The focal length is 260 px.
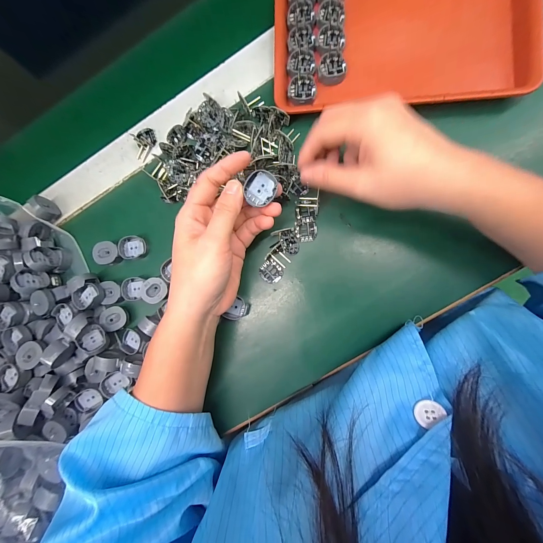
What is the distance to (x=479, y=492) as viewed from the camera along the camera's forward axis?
0.15m

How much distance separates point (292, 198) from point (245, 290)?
10.8 centimetres

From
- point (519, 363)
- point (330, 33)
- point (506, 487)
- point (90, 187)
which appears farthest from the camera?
point (90, 187)

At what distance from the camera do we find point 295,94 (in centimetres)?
26.5

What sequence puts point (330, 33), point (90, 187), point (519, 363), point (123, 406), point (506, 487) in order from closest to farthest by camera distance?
point (506, 487), point (519, 363), point (123, 406), point (330, 33), point (90, 187)

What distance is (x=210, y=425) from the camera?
24.7 cm

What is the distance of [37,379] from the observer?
27.4 centimetres

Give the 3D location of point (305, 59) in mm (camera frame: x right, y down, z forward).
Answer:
(35, -216, 266)

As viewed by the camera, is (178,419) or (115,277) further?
(115,277)

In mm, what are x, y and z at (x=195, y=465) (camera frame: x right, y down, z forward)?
(-67, 173, 231)

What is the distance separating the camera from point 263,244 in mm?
275

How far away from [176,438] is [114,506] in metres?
0.05

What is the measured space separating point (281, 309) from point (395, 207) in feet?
0.47

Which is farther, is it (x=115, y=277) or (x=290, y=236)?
(x=115, y=277)

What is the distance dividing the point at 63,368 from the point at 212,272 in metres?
0.22

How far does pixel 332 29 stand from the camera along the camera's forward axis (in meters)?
0.26

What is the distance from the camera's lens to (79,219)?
0.31m

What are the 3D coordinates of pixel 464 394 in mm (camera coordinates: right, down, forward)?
(134, 85, 180)

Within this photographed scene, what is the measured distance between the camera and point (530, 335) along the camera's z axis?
0.592ft

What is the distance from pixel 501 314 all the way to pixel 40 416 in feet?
1.43

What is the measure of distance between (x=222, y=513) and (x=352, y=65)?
41.4 cm

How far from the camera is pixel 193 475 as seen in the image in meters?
0.23

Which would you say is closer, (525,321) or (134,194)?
(525,321)
